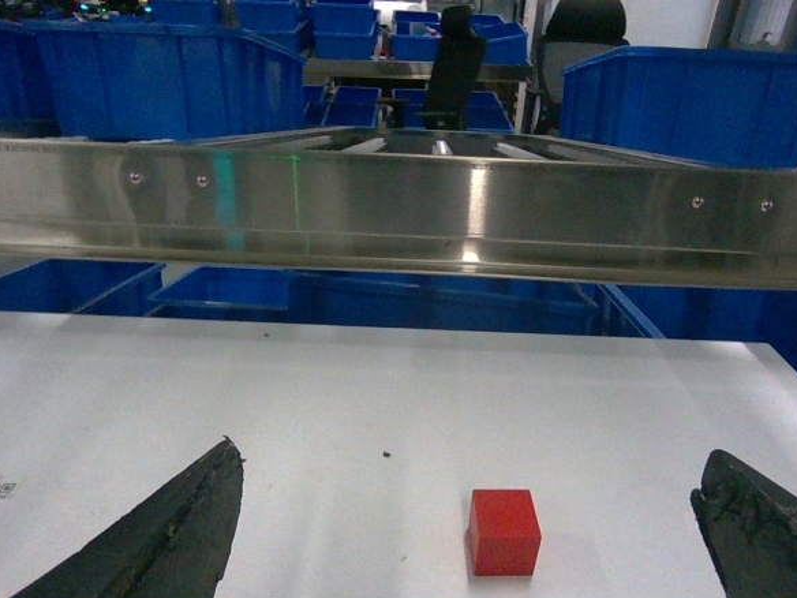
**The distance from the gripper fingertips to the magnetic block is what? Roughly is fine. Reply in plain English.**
The Euclidean distance from the gripper fingertips to the magnetic block is 22 cm.

